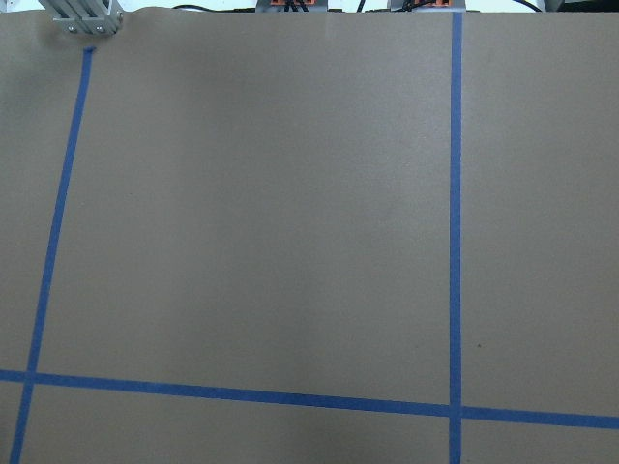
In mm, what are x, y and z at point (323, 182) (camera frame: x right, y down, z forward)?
(14, -48, 444)

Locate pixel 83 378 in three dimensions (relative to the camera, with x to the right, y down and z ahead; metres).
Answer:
(-0.213, 0.140, 0.419)

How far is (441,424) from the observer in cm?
38.6

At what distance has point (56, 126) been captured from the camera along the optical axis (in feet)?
1.585

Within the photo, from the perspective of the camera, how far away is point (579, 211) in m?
0.417

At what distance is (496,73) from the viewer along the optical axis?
455 mm

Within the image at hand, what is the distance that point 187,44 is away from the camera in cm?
49.2

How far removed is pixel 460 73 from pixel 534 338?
268 millimetres

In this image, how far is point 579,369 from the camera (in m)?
0.386

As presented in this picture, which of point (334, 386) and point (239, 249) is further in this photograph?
point (239, 249)

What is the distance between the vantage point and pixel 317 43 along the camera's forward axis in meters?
0.480

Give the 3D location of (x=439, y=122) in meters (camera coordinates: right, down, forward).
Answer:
(0.130, -0.109, 0.448)

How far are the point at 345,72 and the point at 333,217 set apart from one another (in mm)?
157

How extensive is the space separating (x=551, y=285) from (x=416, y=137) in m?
0.187

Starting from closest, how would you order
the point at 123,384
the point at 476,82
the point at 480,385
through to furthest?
the point at 480,385 → the point at 123,384 → the point at 476,82

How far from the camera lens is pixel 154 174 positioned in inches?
18.15

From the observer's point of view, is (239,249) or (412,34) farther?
(412,34)

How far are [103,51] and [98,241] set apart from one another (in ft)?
0.715

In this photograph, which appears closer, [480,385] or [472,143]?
[480,385]

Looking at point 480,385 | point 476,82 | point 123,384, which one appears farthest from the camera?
point 476,82

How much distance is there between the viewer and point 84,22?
1.586 feet

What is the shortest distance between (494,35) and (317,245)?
0.288 metres

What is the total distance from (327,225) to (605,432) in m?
0.297
